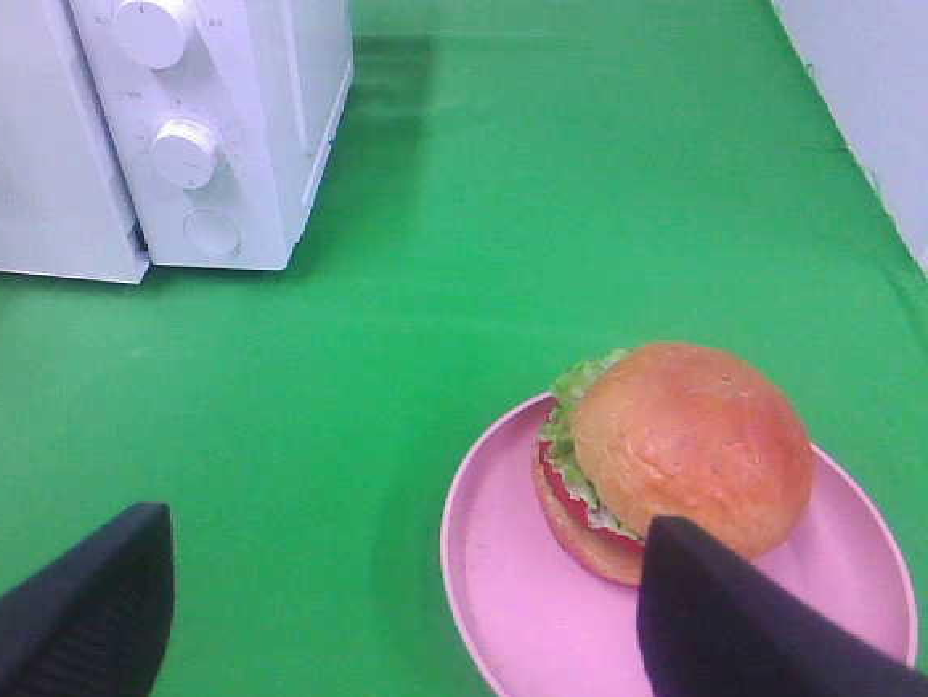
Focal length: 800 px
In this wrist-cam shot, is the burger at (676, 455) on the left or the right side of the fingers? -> It's right for the burger at (676, 455).
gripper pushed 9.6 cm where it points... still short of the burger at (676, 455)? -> yes
